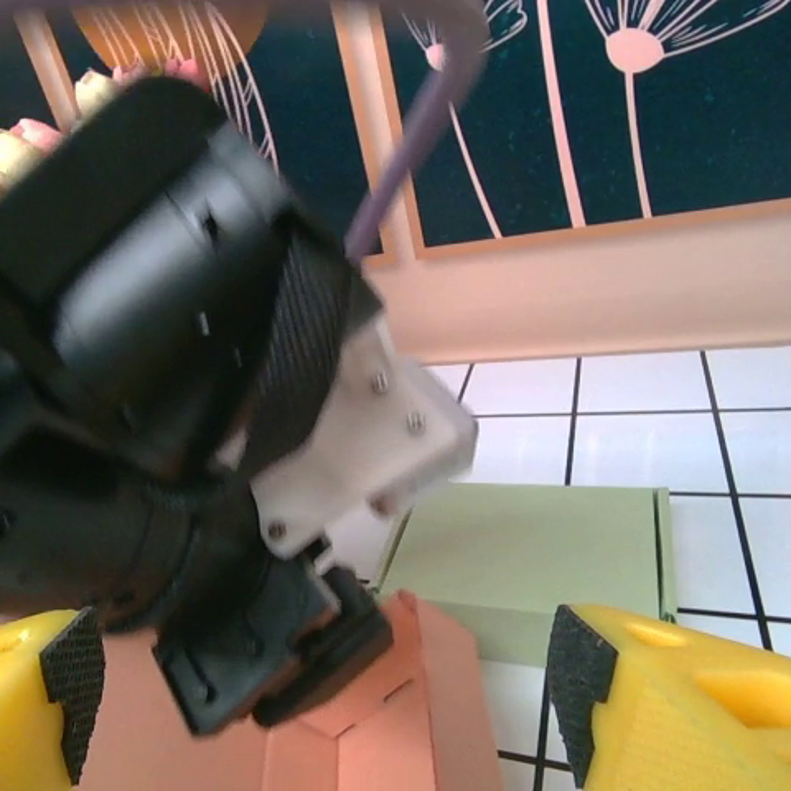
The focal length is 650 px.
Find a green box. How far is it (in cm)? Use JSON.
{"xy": [495, 556], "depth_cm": 36.4}
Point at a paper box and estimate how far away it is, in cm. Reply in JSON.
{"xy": [369, 724], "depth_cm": 31.6}
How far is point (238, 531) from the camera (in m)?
0.19
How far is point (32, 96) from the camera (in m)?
0.73
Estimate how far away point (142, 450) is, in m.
0.13
